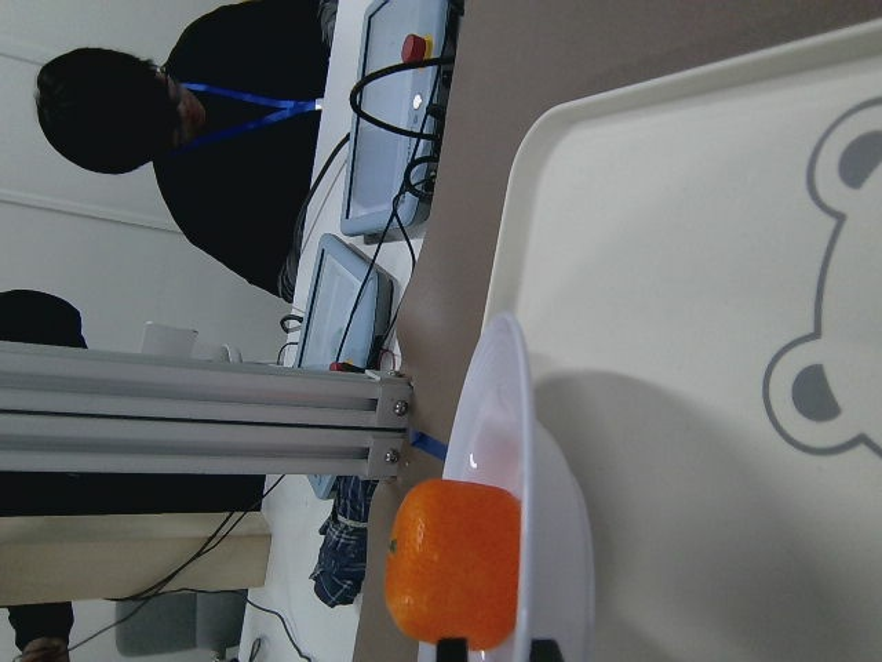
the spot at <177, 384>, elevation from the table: 0.143m
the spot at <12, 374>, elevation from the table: 0.220m
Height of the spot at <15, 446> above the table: 0.215m
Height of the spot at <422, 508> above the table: 0.094m
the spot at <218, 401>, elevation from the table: 0.119m
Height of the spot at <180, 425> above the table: 0.138m
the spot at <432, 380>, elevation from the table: 0.000m
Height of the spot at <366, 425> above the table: 0.027m
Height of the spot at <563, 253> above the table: 0.000m
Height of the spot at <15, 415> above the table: 0.216m
